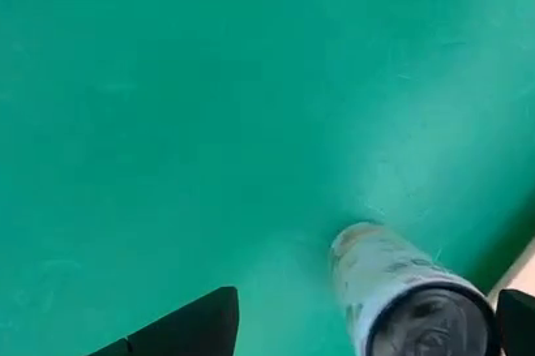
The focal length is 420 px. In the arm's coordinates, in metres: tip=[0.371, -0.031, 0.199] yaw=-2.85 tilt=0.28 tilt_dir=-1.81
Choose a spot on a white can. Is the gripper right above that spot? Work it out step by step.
White can: pixel (428, 339)
Where the gripper would land: (305, 228)
Gap right in the image ≈ 0.036 m
Gap up in the image ≈ -0.030 m
Image right, in the arm's axes = (cos(yaw), sin(yaw)) = (cos(-2.85), sin(-2.85)) = (-0.958, -0.287)
Image up, in the arm's axes = (-sin(yaw), cos(yaw)) = (0.287, -0.958)
Move = gap right * image right + gap up * image up = 0.036 * (-0.958, -0.287) + (-0.030) * (0.287, -0.958) = (-0.043, 0.018) m
New position = tip + move = (0.371, -0.031) + (-0.043, 0.018) = (0.328, -0.013) m
Distance to move = sqrt((-0.043)^2 + 0.018^2) = 0.047 m
Lined up (within 0.02 m)? 0.047 >= 0.02, so no
